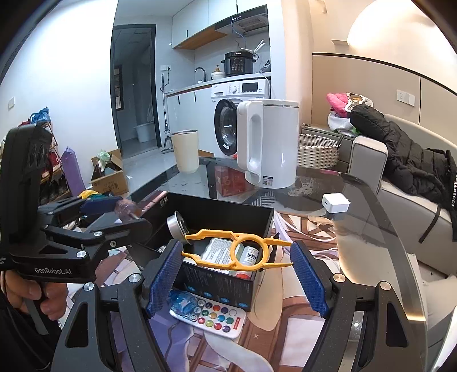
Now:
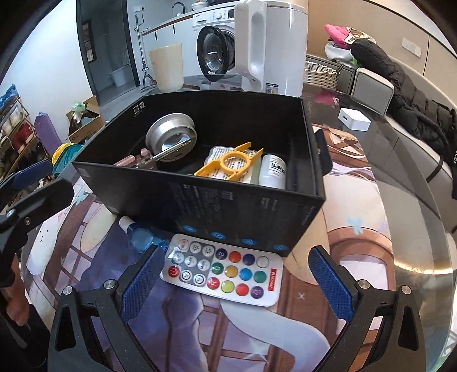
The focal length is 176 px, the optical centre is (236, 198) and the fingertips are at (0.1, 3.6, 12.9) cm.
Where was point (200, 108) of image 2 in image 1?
[206, 209]
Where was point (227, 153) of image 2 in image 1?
[221, 243]
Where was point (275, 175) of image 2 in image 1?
[248, 261]
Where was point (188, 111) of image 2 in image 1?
[197, 209]
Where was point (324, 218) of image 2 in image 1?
[282, 289]
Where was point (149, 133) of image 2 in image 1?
[170, 224]
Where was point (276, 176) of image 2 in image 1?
[249, 262]
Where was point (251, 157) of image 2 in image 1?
[236, 249]
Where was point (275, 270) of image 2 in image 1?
[239, 318]
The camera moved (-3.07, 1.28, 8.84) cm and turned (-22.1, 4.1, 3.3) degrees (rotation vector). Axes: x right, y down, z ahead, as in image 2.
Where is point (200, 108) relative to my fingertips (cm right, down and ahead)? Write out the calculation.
Match in image 1: (206, 209)
Lens distortion: too large to triangulate
Depth ≈ 16.2 cm
Right of the camera ≈ -3.8 cm
Down from the camera ≈ -9.3 cm
Offset = (right, down, depth) - fingertips = (-3.8, -9.3, 16.2) - (0.1, 3.6, 12.9) = (-3.9, -12.9, 3.3) cm
Between the fingers? no
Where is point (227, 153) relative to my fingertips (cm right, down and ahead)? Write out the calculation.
Match in image 1: (221, 243)
Lens distortion: too large to triangulate
Depth ≈ 15.3 cm
Right of the camera = (x - centre x) · depth / focal length = (227 - 236) · 15.3 / 176 = -0.8 cm
Down from the camera = (y - centre y) · depth / focal length = (153 - 198) · 15.3 / 176 = -3.9 cm
Offset = (right, down, depth) - fingertips = (-0.8, -3.9, 15.3) - (0.1, 3.6, 12.9) = (-0.9, -7.5, 2.4) cm
Between the fingers? no
